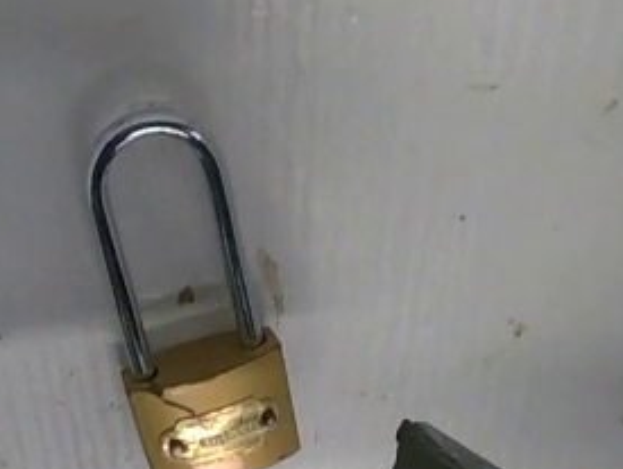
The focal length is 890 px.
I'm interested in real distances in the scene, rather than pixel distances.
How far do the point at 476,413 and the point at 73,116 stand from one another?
10.9cm

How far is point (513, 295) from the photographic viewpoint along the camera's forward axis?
0.187 metres

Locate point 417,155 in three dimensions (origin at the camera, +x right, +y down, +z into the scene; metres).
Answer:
(0.018, -0.014, 0.166)

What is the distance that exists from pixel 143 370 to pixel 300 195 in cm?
4.3

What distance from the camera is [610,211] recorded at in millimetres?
186

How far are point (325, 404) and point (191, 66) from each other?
7.5cm

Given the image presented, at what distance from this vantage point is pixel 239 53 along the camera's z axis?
148 mm

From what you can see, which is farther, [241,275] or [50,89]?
[241,275]

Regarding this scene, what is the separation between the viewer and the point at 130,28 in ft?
0.460

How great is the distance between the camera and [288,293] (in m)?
0.169

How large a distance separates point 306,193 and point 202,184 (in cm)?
1.9

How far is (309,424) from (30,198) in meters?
0.076

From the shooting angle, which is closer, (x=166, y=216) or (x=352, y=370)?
(x=166, y=216)

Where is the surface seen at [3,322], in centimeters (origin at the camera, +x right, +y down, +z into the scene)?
(-5.5, 1.5, 15.2)

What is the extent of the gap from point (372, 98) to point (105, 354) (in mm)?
66

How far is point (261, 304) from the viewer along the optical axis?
169 mm

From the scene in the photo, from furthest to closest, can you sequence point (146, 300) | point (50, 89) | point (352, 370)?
point (352, 370)
point (146, 300)
point (50, 89)

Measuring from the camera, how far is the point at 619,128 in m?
0.178

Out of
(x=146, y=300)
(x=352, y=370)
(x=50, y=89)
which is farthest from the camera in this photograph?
(x=352, y=370)

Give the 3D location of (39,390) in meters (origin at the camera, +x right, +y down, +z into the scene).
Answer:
(-0.051, 0.029, 0.160)

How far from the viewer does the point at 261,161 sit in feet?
0.514

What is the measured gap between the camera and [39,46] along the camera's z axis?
137 mm

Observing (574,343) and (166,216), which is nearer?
(166,216)
